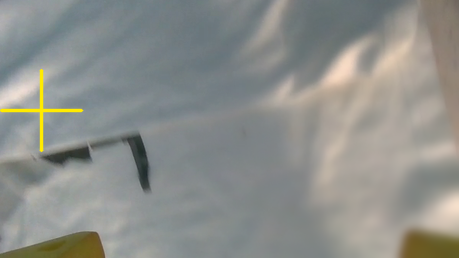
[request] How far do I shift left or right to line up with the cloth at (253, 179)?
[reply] 0.3cm right
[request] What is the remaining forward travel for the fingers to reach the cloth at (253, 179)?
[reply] approximately 10.2cm
